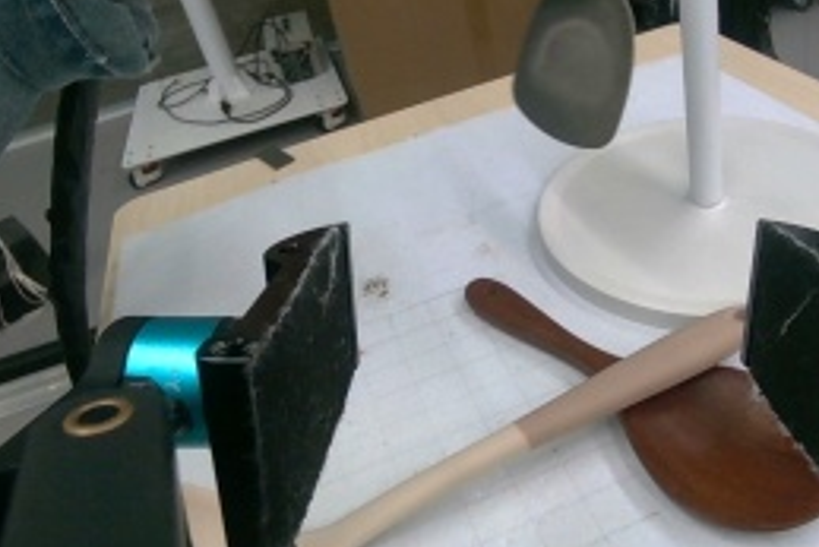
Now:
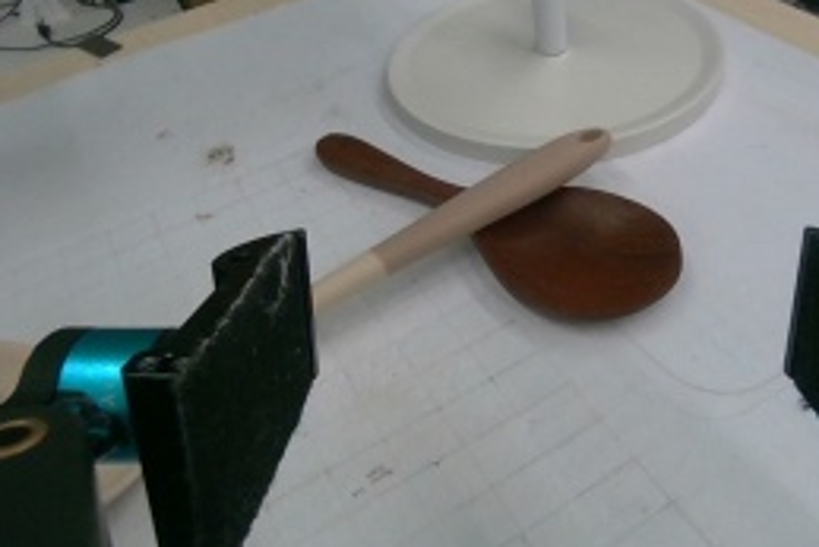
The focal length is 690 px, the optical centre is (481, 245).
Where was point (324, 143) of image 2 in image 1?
[474, 287]
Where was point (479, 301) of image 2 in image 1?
[620, 485]
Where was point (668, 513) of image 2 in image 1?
out of view
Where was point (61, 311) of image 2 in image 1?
hidden
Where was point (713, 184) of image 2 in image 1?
out of view
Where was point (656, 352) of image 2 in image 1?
out of view
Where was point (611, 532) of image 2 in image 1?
out of view
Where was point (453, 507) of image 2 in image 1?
out of view
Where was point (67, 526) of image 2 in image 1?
on the gripper
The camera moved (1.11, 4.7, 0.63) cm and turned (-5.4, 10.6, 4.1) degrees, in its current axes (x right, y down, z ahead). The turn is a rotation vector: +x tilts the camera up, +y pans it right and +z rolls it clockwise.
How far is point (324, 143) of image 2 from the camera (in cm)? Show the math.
Match in image 1: (474, 287)
Lens distortion: small
Without the rotation = (474, 287) rotated by (5.4, -10.6, -4.1) degrees = (345, 227)
Disparity in y = 227 - 143 = 84 px
Pixels from centre = 227 - 245 = -18 px
Depth = (focal length * move down - pixels from centre * move ahead) / disparity = (690 * 4.7 - (-18) * 0.63) / 84 = (3243 - (-11.34)) / 84 = 3254.34 / 84 = 38.7 cm
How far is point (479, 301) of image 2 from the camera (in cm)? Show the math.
Match in image 1: (620, 485)
Lens distortion: small
Without the rotation = (620, 485) rotated by (5.4, -10.6, -4.1) degrees = (502, 404)
Disparity in y = 404 - 301 = 103 px
Pixels from centre = 404 - 245 = 159 px
Depth = (focal length * move down - pixels from centre * move ahead) / disparity = (690 * 4.7 - 159 * 0.63) / 103 = (3243 - 100.17) / 103 = 3142.83 / 103 = 30.5 cm
